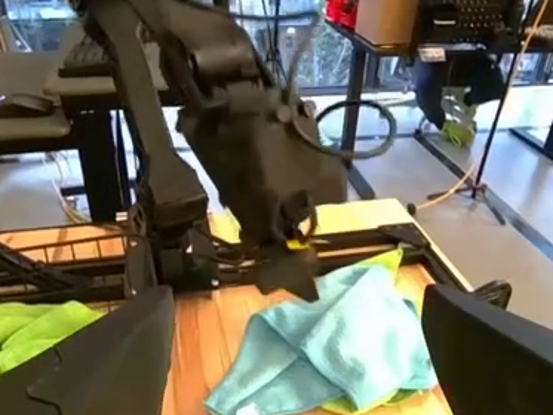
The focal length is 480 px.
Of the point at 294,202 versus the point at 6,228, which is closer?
the point at 294,202

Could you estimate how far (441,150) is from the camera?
3067 mm

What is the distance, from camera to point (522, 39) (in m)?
2.259

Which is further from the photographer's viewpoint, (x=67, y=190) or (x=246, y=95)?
(x=67, y=190)

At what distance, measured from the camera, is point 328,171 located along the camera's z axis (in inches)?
15.55

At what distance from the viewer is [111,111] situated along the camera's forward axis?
3.112 ft

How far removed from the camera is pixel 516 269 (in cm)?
210.5

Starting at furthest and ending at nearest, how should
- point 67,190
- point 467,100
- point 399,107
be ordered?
point 399,107 → point 467,100 → point 67,190

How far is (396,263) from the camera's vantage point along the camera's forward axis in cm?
67.8

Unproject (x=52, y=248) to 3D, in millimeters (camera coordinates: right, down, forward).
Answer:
(-327, 60, 686)

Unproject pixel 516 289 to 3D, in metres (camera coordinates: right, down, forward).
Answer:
(0.983, 0.339, 1.986)

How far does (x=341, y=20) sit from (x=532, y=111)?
6.441 ft

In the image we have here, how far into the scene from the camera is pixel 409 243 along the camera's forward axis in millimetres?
726

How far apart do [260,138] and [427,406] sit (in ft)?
1.146

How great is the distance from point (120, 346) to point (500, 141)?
3.613 meters

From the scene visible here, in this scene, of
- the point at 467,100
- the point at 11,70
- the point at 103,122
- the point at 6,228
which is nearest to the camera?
the point at 103,122

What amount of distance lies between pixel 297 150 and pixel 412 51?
6.576 feet

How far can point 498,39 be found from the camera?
86.94 inches

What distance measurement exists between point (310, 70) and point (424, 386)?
130.51 inches

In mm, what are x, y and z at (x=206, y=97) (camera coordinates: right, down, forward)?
(-56, -88, 384)

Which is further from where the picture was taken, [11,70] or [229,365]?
[11,70]

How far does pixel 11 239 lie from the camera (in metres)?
0.704

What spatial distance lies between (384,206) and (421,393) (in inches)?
15.04
